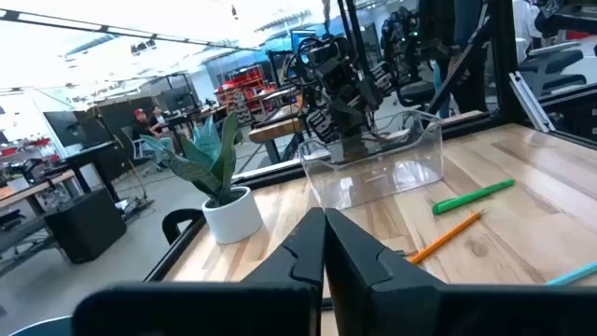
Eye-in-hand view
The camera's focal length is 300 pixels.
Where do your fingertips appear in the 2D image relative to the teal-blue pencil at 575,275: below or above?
Above

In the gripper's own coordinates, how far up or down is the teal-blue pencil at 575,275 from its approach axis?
Down: 13.4 centimeters

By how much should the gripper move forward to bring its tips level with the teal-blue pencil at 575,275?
Roughly 13.6 centimeters

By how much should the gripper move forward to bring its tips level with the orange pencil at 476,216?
Roughly 26.5 centimeters

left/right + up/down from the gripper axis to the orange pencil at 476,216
Right: 22.7 centimeters; down: 14.2 centimeters

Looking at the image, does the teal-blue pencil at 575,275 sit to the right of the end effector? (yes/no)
Yes

